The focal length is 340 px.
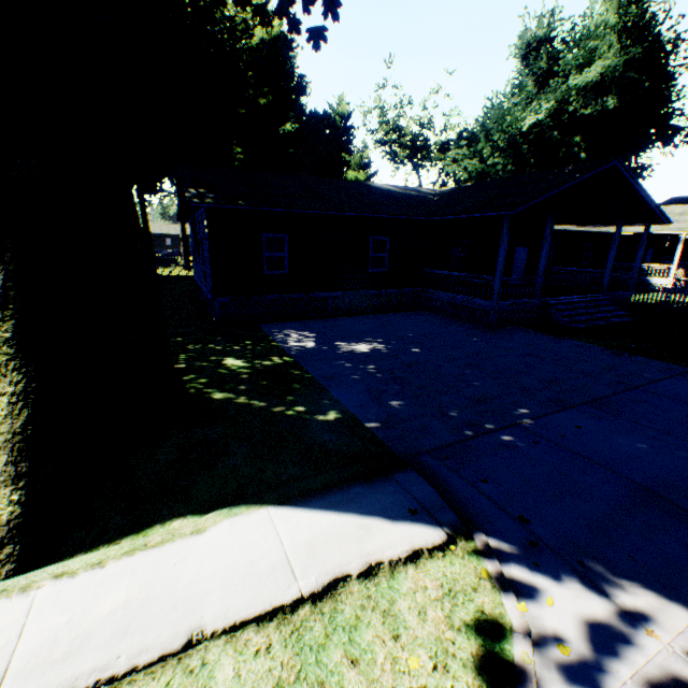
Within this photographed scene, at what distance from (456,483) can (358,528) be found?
1650mm

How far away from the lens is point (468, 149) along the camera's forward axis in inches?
1727

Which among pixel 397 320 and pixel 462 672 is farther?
pixel 397 320

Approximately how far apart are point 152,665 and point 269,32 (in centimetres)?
4020

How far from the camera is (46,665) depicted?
264 centimetres

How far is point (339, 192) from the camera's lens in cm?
1653

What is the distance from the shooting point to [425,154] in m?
49.4

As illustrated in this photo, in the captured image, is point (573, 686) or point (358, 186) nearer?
point (573, 686)

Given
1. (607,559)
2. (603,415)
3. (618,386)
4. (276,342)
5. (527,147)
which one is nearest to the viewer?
(607,559)

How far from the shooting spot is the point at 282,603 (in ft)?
10.2

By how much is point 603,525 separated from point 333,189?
16541mm

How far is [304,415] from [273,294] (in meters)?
8.95

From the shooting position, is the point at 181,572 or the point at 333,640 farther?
the point at 181,572

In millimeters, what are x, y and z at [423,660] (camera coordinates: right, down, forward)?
(624, 2499, 2715)

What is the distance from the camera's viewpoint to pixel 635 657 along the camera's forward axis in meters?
2.83

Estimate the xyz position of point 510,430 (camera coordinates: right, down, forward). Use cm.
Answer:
(305, 159, 631)

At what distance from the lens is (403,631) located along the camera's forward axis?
292 cm

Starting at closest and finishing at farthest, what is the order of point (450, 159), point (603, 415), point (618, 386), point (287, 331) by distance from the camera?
point (603, 415) < point (618, 386) < point (287, 331) < point (450, 159)

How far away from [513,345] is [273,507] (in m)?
10.2

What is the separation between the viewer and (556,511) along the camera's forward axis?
433 cm

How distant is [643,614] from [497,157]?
144ft

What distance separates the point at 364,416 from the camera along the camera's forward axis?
673 cm

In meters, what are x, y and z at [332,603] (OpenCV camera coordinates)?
(-0.10, 2.36, 3.13)
